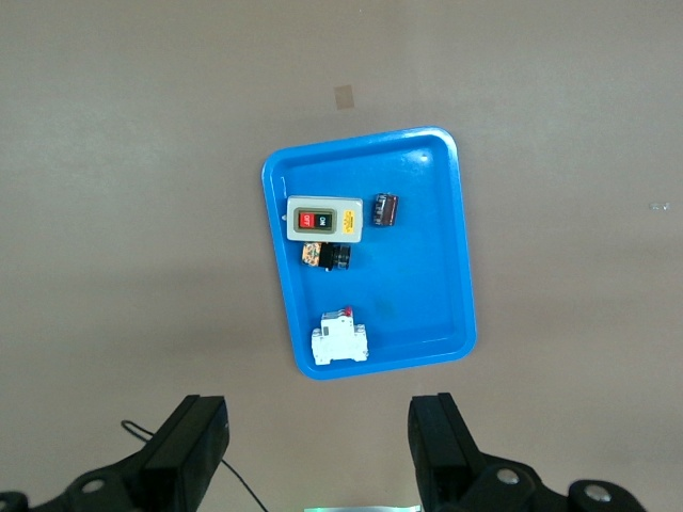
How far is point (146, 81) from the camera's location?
0.561 metres

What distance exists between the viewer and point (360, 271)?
0.608 metres

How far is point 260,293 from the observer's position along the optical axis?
614mm

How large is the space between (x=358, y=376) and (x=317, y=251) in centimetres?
21.1

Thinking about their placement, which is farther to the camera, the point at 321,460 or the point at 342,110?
the point at 321,460

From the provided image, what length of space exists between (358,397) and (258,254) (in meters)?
0.269

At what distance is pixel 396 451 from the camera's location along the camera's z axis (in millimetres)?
662

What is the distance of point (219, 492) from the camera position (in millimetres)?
675

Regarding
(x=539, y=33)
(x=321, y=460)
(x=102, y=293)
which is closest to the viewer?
(x=539, y=33)

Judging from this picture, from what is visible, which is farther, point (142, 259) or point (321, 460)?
point (321, 460)

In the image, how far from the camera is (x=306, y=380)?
0.639 m

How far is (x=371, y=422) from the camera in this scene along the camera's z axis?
65.3 centimetres

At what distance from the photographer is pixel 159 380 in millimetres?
639

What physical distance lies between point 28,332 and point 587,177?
2.822 feet

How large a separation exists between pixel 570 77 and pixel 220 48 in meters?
0.478

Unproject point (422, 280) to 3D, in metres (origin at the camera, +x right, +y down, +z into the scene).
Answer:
(0.114, 0.029, 0.610)

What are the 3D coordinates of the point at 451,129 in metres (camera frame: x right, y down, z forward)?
(0.149, -0.182, 0.573)

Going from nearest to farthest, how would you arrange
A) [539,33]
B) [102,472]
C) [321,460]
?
[102,472] < [539,33] < [321,460]

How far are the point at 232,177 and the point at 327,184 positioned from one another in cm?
13.5

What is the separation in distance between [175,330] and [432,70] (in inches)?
20.75

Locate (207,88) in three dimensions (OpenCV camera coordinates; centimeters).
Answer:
(-18.8, -23.6, 56.3)

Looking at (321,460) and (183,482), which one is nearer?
(183,482)

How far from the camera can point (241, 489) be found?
67.4 cm
